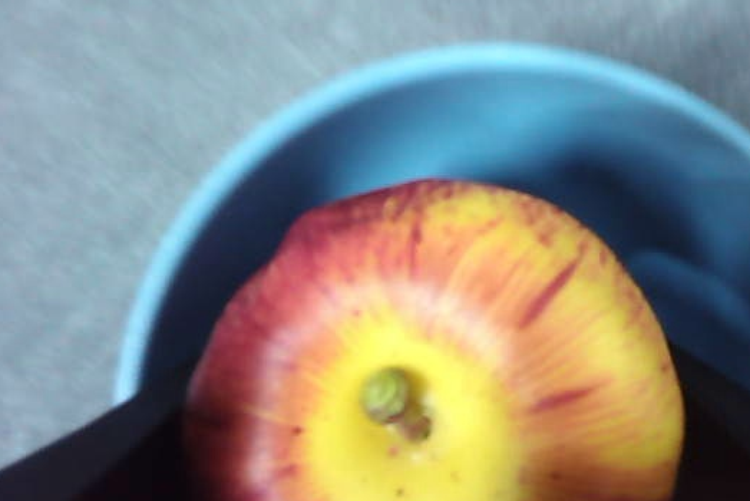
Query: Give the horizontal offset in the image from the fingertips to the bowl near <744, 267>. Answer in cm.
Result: right by 5.4 cm
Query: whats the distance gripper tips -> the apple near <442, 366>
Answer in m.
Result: around 0.048 m
